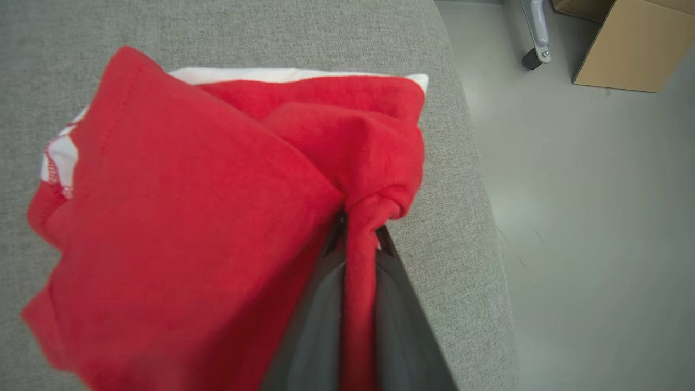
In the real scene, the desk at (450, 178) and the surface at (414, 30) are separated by 0.120 m, point to point.
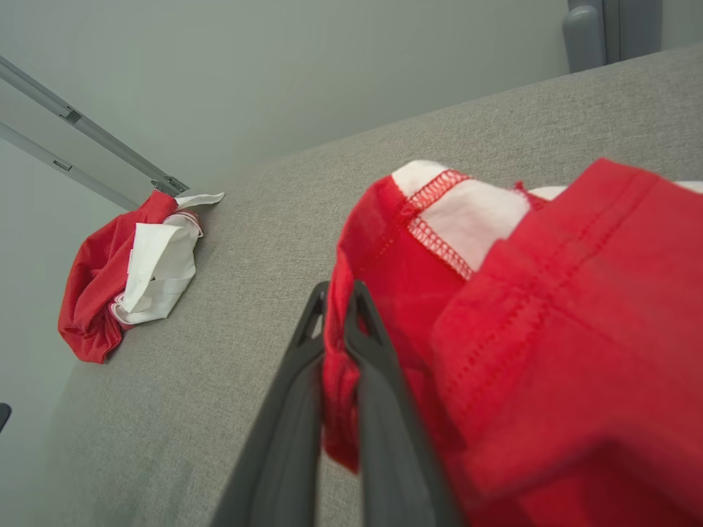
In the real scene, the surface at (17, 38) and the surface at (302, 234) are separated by 0.717 m, point to point.
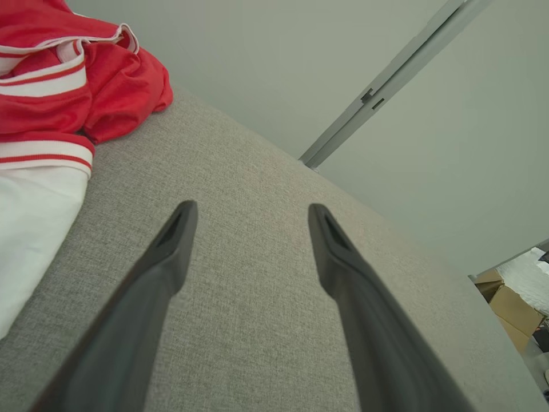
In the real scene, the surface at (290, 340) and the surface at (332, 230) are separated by 0.144 m, point to point.
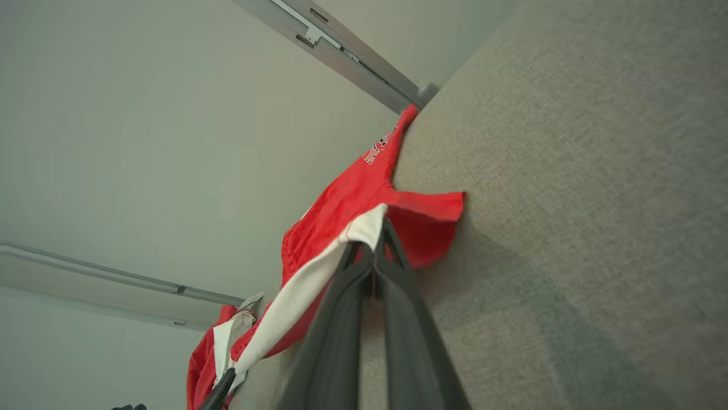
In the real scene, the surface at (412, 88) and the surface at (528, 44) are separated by 0.335 m, point to point.
